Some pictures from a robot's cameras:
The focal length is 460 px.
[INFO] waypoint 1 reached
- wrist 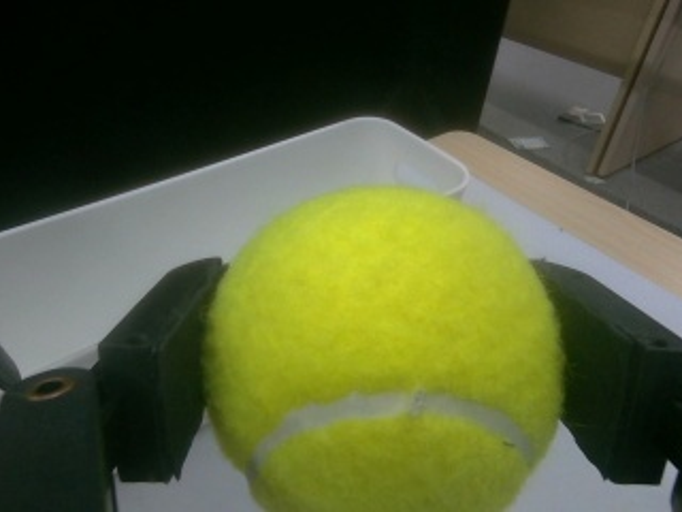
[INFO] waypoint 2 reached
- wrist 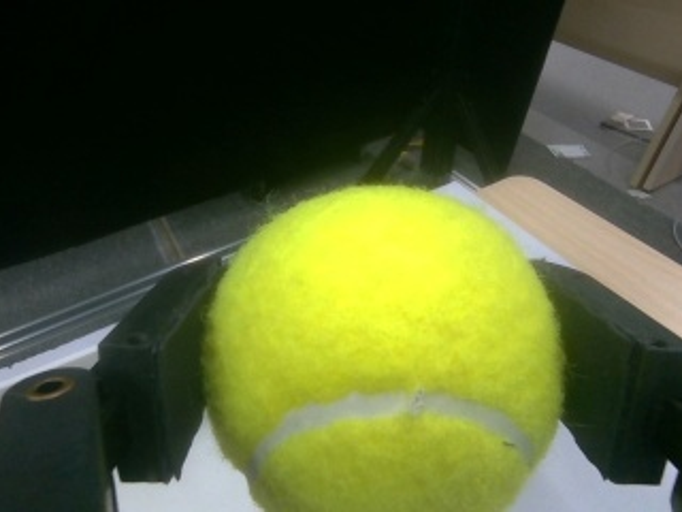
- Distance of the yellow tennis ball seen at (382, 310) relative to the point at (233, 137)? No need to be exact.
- 1259 mm.
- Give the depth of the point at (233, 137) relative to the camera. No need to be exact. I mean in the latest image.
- 1248 mm.
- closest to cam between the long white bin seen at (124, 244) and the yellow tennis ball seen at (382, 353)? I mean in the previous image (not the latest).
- The yellow tennis ball.
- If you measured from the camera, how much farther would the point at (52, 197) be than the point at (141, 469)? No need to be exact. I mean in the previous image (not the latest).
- 1067 mm.
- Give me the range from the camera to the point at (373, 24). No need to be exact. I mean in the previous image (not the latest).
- 1320 mm.
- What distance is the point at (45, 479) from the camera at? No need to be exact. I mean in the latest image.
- 48 mm.
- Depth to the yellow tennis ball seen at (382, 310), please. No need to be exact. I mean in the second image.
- 69 mm.
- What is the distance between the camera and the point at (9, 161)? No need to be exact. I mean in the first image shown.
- 1036 mm.
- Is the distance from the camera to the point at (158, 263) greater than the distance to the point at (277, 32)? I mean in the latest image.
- Yes.
